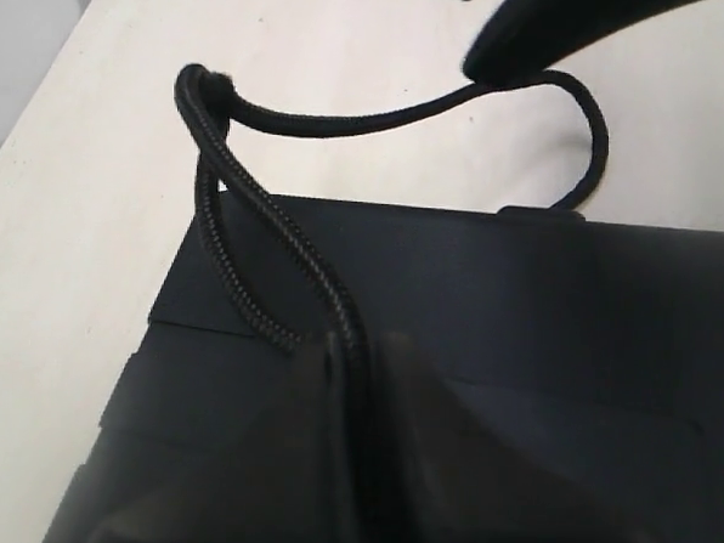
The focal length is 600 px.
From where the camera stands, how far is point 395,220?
0.690ft

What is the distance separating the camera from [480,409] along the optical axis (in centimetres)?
17.2

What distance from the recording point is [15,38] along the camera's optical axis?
40.0cm

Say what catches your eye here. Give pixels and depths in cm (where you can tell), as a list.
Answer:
- black case [520, 286]: 18.8 cm
- black cord [292, 233]
- knot [205, 90]
- table [84, 249]: 32.5 cm

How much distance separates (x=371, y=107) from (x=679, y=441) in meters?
0.23

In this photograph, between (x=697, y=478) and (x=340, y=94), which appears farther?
(x=340, y=94)

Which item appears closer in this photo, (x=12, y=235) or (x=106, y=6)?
(x=12, y=235)

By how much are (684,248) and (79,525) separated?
19.9cm

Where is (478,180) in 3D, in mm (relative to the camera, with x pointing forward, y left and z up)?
(282, -55, 43)

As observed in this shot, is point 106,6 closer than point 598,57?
No

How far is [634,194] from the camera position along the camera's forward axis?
25.7cm

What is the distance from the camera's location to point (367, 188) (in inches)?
11.69

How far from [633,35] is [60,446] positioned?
33.5cm

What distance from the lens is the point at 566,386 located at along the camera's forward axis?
170mm

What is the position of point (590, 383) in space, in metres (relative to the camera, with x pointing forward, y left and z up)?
(0.170, -0.064, -0.031)

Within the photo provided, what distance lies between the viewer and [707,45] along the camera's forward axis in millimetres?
285

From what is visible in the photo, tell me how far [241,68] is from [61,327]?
0.606ft

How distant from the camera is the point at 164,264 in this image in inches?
12.03
